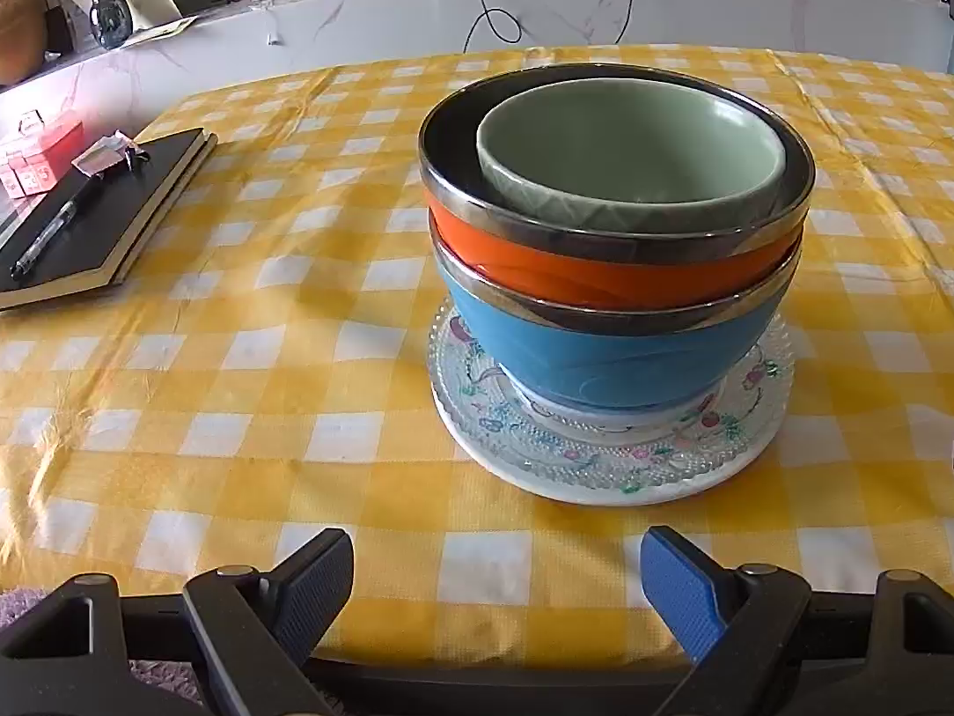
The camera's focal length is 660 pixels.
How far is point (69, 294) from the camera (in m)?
0.36
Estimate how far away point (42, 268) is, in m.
0.37
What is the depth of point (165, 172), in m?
0.44
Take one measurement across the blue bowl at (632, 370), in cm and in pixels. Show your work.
Physical size: about 9.7 cm
Edge pixels: (463, 321), (763, 332)
Apparent size = sqrt((763 - 463)^2 + (332 - 321)^2) = 300 px
